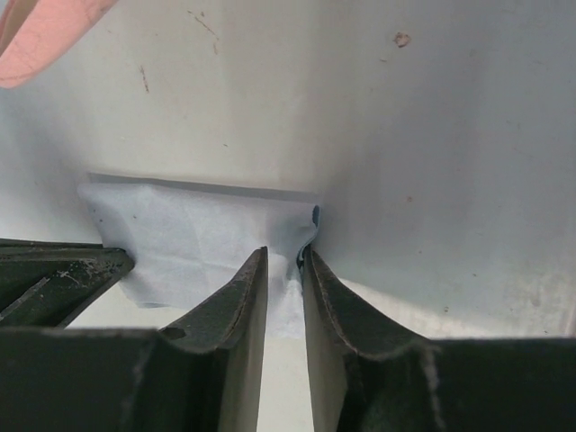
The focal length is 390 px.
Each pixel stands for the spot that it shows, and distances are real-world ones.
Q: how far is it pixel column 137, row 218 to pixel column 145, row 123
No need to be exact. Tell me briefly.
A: Approximately 51 millimeters.
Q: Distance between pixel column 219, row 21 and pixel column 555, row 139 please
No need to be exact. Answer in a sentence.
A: My estimate is 109 millimeters.
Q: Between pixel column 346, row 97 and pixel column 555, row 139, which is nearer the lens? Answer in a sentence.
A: Pixel column 555, row 139 is closer to the camera.
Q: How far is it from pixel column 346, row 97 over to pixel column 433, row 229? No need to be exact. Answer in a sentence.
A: They're about 50 millimeters apart.
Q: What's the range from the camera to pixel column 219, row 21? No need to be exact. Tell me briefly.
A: Somewhere near 133 millimeters.
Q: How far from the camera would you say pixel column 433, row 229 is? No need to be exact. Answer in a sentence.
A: I'd estimate 123 millimeters.
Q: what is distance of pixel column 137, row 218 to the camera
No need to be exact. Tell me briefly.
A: Close to 196 millimeters.
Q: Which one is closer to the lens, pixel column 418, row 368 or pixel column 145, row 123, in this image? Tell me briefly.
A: pixel column 418, row 368
